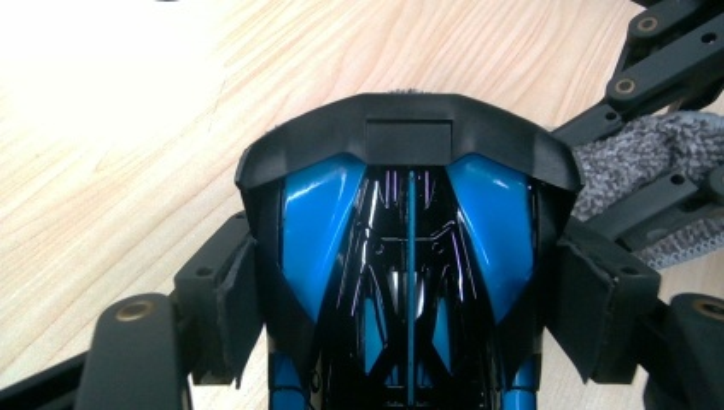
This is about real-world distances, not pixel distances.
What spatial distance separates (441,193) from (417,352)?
1.24 inches

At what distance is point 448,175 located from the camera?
0.241 ft

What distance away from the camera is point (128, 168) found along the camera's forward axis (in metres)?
0.204

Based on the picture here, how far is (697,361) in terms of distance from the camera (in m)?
0.045

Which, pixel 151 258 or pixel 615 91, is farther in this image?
pixel 151 258

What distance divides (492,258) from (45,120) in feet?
0.843

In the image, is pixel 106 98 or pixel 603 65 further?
pixel 603 65

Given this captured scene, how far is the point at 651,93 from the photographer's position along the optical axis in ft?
0.377

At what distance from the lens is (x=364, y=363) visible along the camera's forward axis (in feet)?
0.241

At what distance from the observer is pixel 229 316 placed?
0.065m

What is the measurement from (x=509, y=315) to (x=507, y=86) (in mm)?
234

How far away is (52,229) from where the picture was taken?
0.185 meters

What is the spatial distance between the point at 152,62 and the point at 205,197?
10.8 cm

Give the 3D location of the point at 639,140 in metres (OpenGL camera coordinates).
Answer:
(0.082, 0.019, -0.108)

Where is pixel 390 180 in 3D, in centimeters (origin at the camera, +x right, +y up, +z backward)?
(0.6, 0.5, -7.4)

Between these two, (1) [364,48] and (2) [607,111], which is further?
(1) [364,48]

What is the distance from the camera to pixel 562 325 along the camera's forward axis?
2.84 inches

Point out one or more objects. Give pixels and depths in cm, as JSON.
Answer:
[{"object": "glossy blue-and-black plastic toy car", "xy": [408, 257], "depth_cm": 7.2}]
